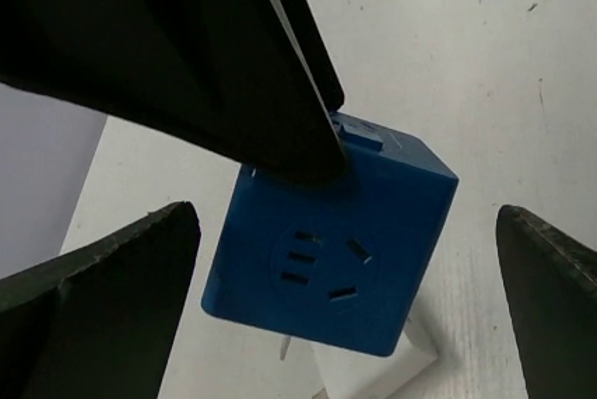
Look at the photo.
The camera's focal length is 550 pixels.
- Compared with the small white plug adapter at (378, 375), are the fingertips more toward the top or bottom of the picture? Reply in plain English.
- The fingertips are closer to the top edge than the small white plug adapter at (378, 375).
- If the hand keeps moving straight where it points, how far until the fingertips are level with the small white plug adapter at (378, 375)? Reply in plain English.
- Looking down the gripper's axis, the fingertips are behind the small white plug adapter at (378, 375) by 1 centimeter.
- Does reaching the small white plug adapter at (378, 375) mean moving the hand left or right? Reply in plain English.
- Relative to the gripper, the small white plug adapter at (378, 375) is on the right.
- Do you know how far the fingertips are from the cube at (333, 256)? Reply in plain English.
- Distance from the claw tips to the cube at (333, 256) is estimated at 1 centimeter.
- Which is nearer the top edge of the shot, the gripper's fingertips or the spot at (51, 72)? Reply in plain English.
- The spot at (51, 72) is nearer the top of the shot than the gripper's fingertips.
